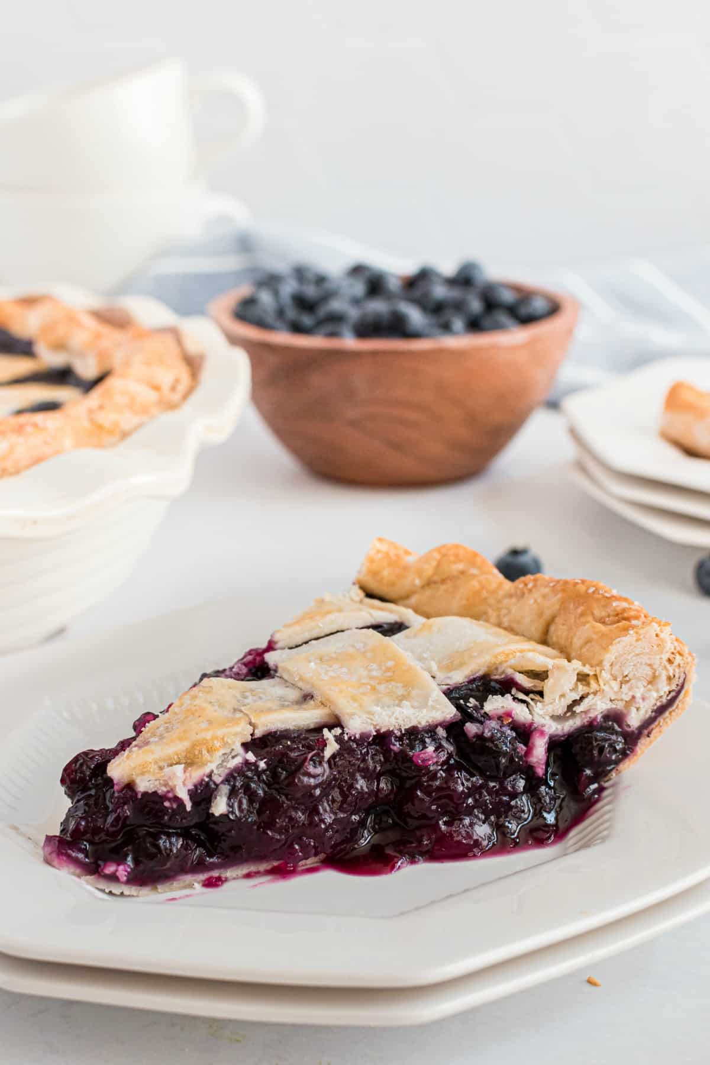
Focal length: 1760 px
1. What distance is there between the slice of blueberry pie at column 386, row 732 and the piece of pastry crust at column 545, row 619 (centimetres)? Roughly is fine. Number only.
5
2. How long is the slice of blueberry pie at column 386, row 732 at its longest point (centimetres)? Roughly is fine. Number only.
12
